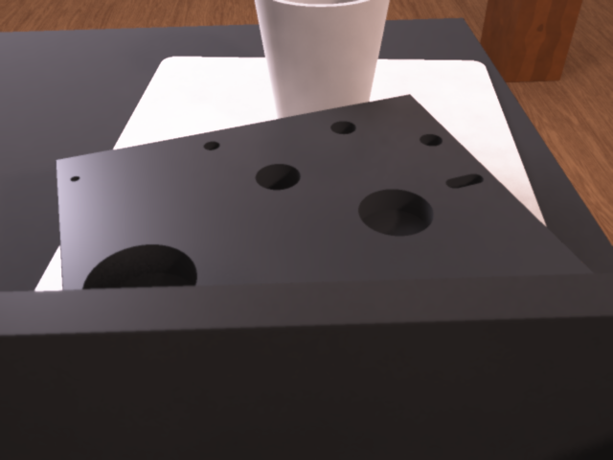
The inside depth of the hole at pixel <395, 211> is 12 millimeters.
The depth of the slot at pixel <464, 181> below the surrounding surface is 6 millimeters.
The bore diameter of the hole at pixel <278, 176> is 21 millimeters.
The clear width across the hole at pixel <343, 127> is 13 millimeters.
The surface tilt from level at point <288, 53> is 83 deg.
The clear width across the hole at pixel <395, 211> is 32 millimeters.
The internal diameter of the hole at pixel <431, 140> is 11 millimeters.
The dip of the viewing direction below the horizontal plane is 41 deg.
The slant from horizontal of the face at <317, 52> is 83 deg.
